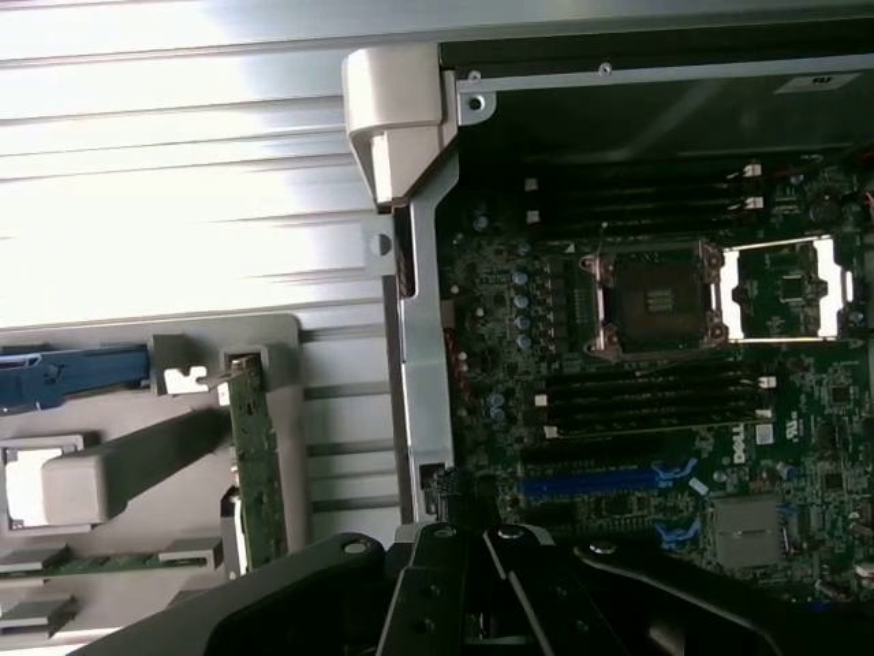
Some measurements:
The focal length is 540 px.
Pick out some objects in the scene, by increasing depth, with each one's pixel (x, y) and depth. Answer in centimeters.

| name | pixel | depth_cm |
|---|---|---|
| blue plastic part | [29, 381] | 22.5 |
| blue plastic part | [671, 539] | 34.8 |
| green computer motherboard | [675, 357] | 35.5 |
| blue plastic part | [609, 481] | 35.6 |

